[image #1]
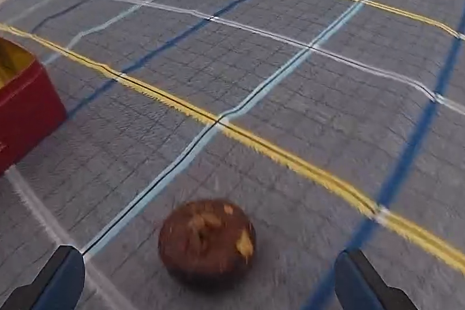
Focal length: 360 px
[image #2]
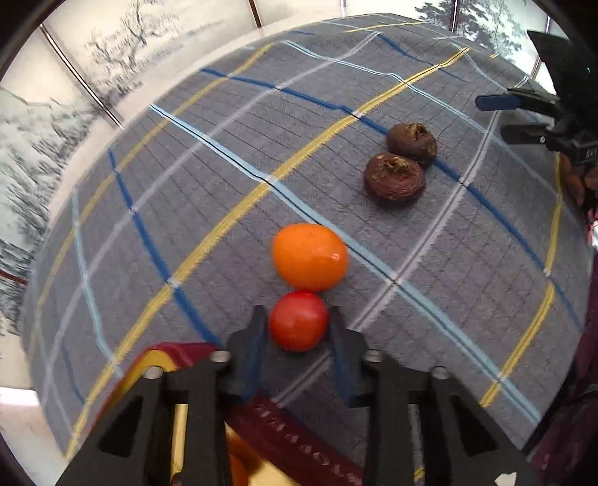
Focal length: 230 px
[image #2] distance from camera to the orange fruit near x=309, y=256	109 mm
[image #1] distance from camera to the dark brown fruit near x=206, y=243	137 mm
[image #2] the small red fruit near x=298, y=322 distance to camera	103 mm
